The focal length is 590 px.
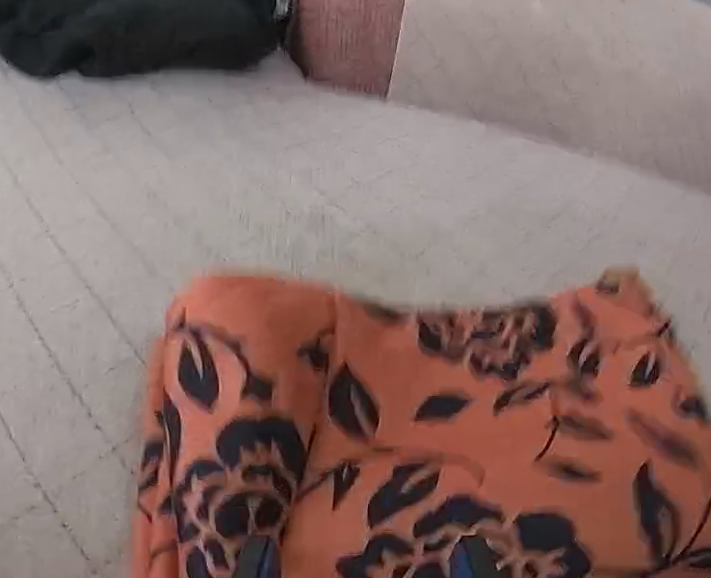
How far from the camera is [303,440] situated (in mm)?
191

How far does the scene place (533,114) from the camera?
525 millimetres

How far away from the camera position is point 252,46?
50.0cm

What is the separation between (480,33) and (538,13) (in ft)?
0.200

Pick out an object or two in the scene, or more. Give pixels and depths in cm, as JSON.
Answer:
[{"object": "garment", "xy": [439, 509], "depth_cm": 18.2}]

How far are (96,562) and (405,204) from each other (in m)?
0.274

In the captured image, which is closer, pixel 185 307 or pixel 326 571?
pixel 326 571

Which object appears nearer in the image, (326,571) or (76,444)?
(326,571)

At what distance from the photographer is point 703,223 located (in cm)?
48.6

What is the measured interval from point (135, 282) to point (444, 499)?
173 mm

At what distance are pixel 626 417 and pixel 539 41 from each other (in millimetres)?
392

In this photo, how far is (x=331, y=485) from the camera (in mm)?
183

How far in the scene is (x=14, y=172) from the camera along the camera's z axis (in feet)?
1.046

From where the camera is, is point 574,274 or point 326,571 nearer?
point 326,571

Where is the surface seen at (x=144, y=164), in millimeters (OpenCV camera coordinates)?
(-130, -81, 347)

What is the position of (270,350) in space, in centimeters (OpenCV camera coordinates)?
(-3.0, 2.2, 20.9)

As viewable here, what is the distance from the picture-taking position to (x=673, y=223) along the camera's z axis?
0.462 meters

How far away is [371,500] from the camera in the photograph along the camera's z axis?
181 millimetres
